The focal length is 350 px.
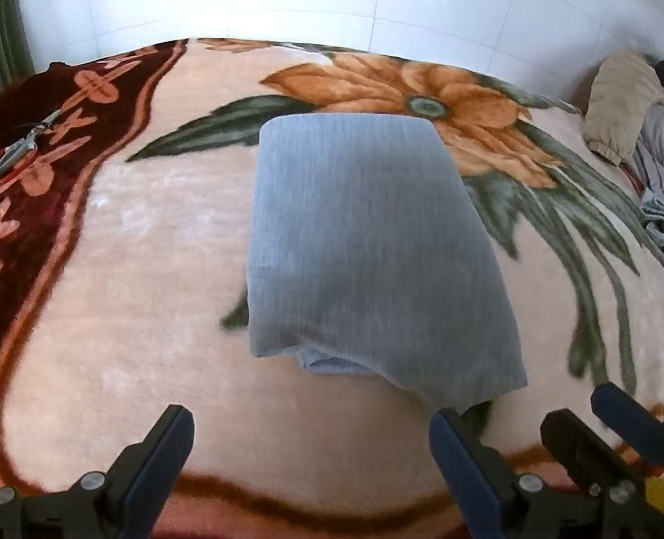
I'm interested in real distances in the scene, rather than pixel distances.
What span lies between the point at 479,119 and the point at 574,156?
0.700 feet

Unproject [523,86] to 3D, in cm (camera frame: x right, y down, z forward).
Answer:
(54.8, -54.1, 77.6)

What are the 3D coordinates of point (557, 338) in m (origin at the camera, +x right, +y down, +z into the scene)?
(0.183, 0.048, 0.232)

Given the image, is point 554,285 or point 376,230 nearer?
point 376,230

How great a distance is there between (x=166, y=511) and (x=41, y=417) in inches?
3.92

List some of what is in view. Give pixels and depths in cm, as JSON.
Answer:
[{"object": "folded grey ribbed-knit pants", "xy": [370, 265], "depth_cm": 19.7}]

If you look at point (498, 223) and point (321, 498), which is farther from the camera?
point (498, 223)

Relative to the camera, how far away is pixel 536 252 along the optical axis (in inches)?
11.03

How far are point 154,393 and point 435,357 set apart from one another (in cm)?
15.7

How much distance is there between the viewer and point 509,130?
52.1 centimetres

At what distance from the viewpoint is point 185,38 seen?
61.1cm

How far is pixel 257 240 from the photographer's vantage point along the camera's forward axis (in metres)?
0.207

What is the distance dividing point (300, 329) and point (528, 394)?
0.168 m

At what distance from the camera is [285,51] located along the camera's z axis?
0.552 metres

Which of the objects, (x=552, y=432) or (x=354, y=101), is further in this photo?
(x=354, y=101)

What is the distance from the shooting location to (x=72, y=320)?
182 millimetres

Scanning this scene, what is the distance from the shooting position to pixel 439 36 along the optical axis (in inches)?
26.75

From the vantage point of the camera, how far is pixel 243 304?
0.677ft
